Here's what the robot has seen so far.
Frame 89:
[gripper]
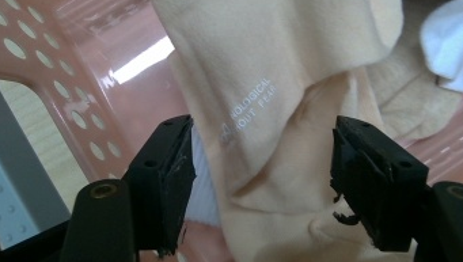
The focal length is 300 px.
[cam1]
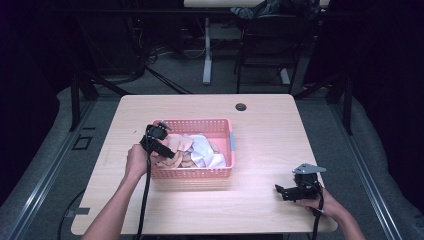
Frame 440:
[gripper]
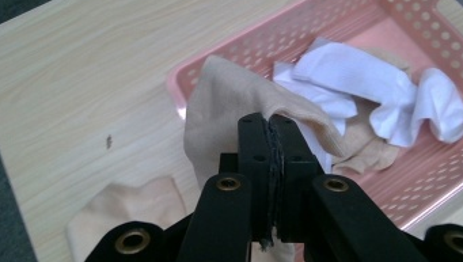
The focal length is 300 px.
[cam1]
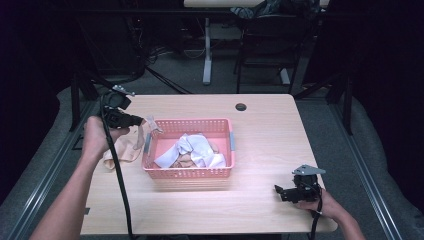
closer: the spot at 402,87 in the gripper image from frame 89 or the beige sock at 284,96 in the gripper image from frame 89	the beige sock at 284,96 in the gripper image from frame 89
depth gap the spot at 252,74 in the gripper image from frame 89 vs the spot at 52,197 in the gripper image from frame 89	0.027 m
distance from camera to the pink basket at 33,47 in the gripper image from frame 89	0.124 m
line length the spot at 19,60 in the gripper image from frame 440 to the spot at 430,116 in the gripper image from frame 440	0.474 m
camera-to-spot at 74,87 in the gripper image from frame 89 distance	0.139 m
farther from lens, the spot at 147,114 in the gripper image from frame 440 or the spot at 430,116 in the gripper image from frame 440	the spot at 147,114 in the gripper image from frame 440
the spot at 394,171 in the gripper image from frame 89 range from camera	0.069 m
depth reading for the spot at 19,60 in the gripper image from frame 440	0.375 m
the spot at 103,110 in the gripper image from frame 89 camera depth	0.156 m
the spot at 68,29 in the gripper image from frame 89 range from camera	0.161 m
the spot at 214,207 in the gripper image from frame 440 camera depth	0.066 m
